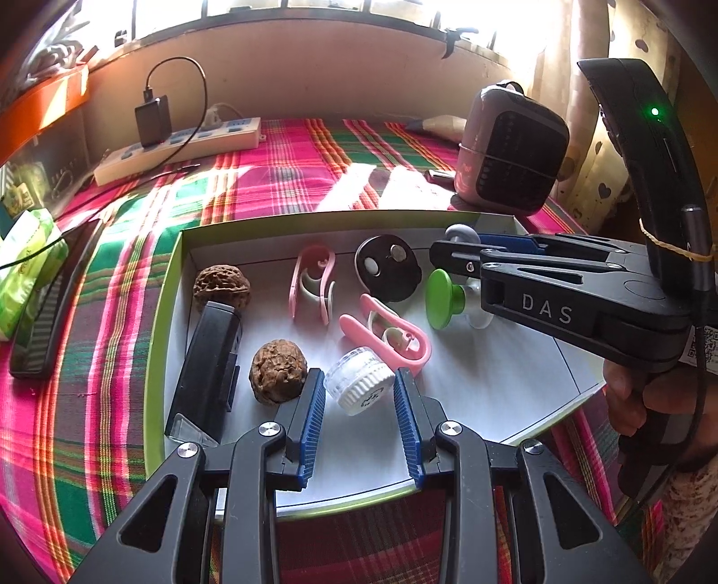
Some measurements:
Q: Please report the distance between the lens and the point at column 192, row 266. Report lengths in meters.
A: Depth: 0.151 meters.
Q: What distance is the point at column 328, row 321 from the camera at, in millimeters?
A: Close to 143 millimeters.
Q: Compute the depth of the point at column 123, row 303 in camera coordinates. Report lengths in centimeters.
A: Roughly 13.7 centimeters.
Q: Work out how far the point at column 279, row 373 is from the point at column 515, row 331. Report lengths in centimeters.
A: 15.1 centimeters or so.
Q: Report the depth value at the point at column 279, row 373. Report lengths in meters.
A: Around 0.104 meters.
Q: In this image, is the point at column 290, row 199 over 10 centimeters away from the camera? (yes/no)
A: Yes
